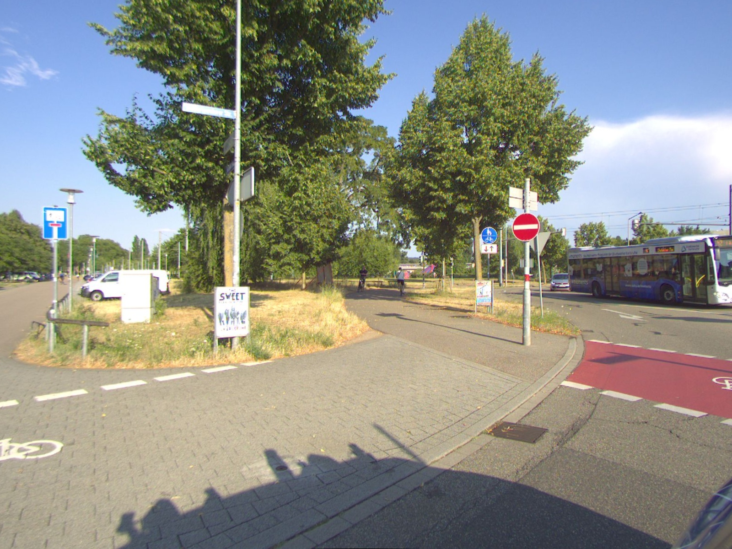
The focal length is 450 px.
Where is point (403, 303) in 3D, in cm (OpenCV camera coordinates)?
(173, 129, 2122)

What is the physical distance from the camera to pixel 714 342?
32.3ft

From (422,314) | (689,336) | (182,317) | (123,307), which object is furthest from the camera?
(422,314)

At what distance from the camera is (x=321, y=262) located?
29607mm

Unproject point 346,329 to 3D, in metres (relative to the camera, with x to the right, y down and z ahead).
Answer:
(-0.49, 1.29, 11.12)

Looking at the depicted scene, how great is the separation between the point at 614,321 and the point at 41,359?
14.9 m

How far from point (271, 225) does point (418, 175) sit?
12783 millimetres

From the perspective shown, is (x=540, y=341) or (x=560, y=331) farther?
(x=560, y=331)

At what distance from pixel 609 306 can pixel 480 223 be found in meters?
6.48

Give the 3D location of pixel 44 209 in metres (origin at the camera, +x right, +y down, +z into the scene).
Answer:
(-6.49, -1.26, 9.12)

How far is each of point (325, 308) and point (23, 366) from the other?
32.3ft

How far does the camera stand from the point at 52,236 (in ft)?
30.1

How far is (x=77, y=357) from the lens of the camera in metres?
8.09

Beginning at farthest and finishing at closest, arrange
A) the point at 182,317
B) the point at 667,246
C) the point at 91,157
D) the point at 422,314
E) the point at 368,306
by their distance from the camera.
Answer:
the point at 667,246 > the point at 368,306 > the point at 422,314 > the point at 182,317 > the point at 91,157

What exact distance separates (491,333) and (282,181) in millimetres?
6816

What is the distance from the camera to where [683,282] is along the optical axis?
19.8 m

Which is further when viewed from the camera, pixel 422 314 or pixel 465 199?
pixel 465 199

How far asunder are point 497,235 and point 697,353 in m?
8.81

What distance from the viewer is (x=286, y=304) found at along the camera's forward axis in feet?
62.2

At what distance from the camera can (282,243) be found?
92.7ft

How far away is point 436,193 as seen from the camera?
16219 mm

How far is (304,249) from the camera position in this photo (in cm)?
2958

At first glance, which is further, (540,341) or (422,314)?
(422,314)
